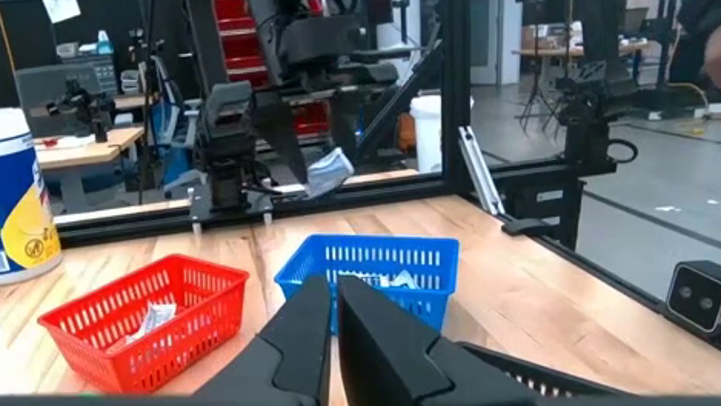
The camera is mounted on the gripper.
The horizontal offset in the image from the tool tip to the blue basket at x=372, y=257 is 7 cm right.
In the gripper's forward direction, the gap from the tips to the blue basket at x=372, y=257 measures 36 cm.
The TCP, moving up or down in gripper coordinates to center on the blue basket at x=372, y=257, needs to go 16 cm down.
